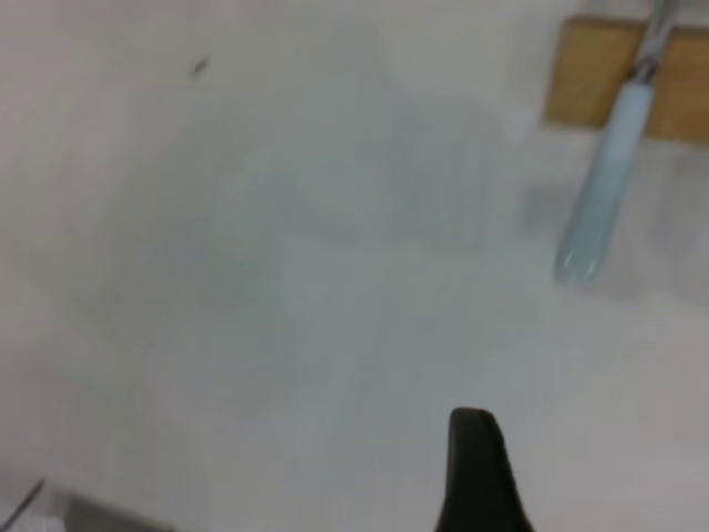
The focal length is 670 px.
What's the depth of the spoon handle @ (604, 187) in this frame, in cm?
20.7

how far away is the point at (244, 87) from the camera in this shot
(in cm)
28.0

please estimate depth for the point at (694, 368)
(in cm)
24.8

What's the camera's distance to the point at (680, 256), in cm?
23.9

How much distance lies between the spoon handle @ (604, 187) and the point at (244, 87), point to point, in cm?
15.0

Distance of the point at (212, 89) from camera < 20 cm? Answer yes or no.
No.

